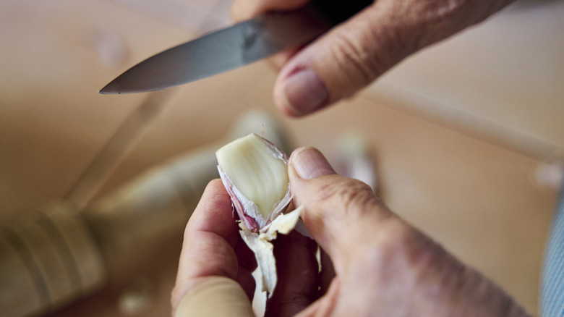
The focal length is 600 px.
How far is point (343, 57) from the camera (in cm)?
24.8
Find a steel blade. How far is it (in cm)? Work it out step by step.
Pixel: (221, 52)
Edge pixels: (100, 91), (321, 19)
Span in pixels = √((321 - 100)² + (91 - 19)²) = 232 px
Actual span ≈ 8.0 cm
Depth = focal length · actual span / span in pixels = 600 · 8.0 / 232 = 20.7 cm
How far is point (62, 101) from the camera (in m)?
0.29
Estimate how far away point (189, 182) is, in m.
0.29
